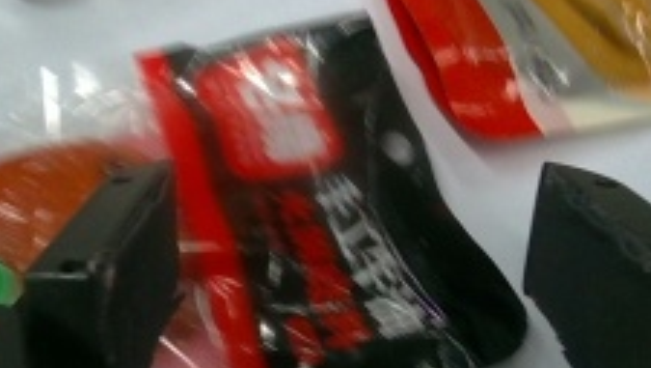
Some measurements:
pixel (39, 13) to pixel (128, 236) depth separation - 5.4 inches
pixel (247, 334) to pixel (65, 268) depth separation - 2.7 inches
pixel (354, 114) to pixel (308, 265) depth separation - 1.1 inches
range to pixel (406, 27) - 7.8 inches
true distance pixel (65, 268) to pixel (406, 27) - 6.0 inches
distance pixel (247, 334) to pixel (354, 114) - 2.7 inches
